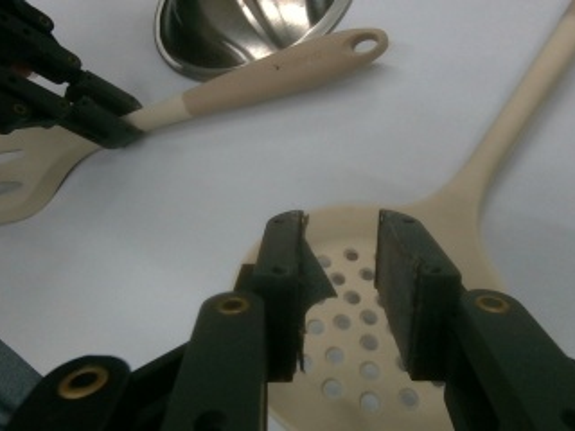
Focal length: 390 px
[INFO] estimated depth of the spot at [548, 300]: 150 mm
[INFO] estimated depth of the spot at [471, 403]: 63 mm
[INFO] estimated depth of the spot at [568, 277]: 149 mm
